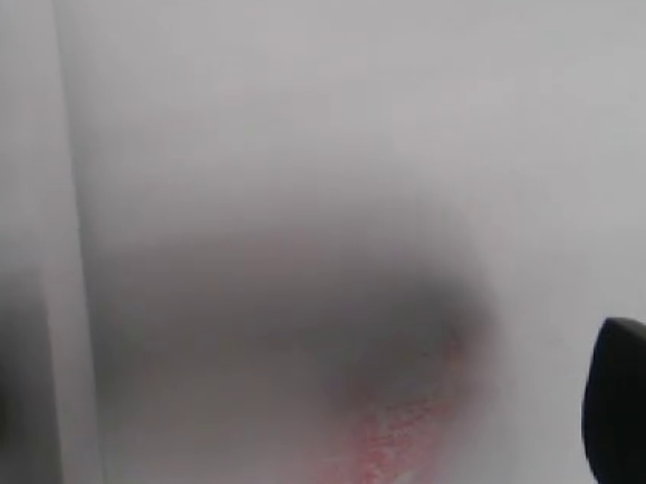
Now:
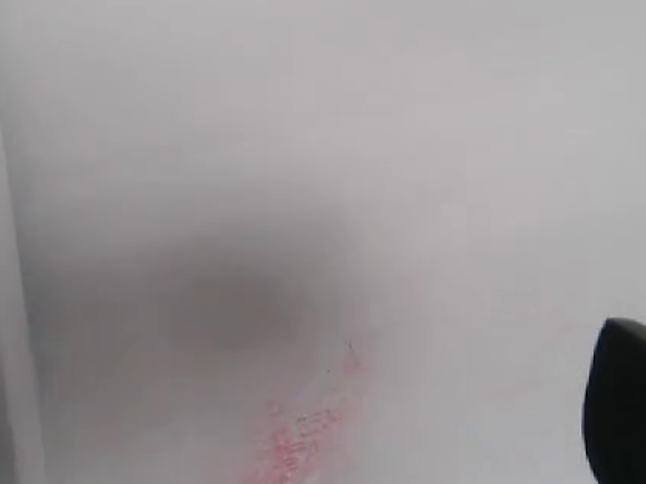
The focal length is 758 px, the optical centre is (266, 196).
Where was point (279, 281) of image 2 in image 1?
[370, 248]
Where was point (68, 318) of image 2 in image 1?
[131, 281]
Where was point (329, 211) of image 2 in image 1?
[431, 169]
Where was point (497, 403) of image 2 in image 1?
hidden
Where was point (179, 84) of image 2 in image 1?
[260, 18]
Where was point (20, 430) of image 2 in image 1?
[70, 406]
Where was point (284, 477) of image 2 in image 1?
[370, 473]
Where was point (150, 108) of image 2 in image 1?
[226, 47]
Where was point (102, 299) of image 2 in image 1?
[168, 262]
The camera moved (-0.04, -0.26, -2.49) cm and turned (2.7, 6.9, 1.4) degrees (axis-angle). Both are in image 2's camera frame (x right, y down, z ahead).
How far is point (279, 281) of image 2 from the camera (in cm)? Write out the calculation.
Same point in image 1: (370, 248)
Lens distortion: small
Without the rotation = (370, 248) rotated by (-2.7, -6.9, -1.4) degrees = (280, 282)
Shift in x = 280 − 279 = 1 px, too small to triangulate
Depth ≈ 18.6 cm
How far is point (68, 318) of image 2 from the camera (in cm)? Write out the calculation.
Same point in image 1: (131, 281)
Lens distortion: small
Without the rotation = (131, 281) rotated by (-2.7, -6.9, -1.4) degrees = (36, 325)
Shift in x = 36 − 68 = -32 px
Pixels from centre = 36 − 266 = -230 px
Depth = (focal length × move right − pixels from centre × move ahead) ÷ shift = (758 × (-0.04) − (-230) × (-2.49)) ÷ (-32) = (-30.32 − 572.7) ÷ (-32) = -603.02 ÷ (-32) = 18.8 cm
